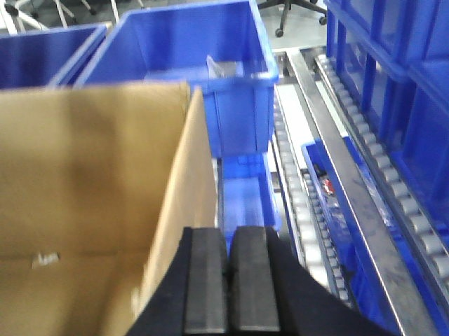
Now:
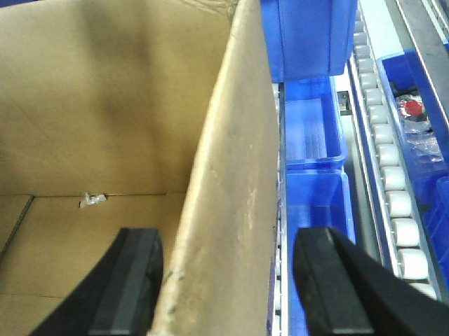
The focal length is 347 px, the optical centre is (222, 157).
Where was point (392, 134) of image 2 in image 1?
[306, 199]
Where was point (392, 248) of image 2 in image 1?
hidden
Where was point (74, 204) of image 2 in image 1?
[26, 264]
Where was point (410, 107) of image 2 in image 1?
[331, 185]
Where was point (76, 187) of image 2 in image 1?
[31, 247]
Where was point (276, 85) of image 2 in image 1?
[215, 159]
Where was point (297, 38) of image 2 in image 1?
[230, 124]
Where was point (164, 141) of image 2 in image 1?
[118, 199]
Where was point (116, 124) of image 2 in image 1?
[78, 184]
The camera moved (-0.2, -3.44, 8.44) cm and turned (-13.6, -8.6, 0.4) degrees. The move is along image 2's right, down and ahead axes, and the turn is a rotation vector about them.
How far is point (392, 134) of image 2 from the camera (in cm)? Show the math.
In image 1: (306, 199)
Lens distortion: small
Corrected for the turn = (306, 199) rotated by (13.6, 8.6, -0.4) degrees = (364, 115)
Parallax in x = 364 - 392 = -28 px
Pixels from centre = 364 - 222 = 142 px
Depth = (focal length * move right - pixels from centre * move ahead) / parallax = (347 * (-0.2) - 142 * 8.44) / (-28) = (-69.4 - 1198.48) / (-28) = -1267.88 / (-28) = 45.3 cm
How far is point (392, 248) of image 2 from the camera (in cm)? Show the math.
In image 1: hidden, so can't triangulate
Estimated depth ≈ 35.9 cm
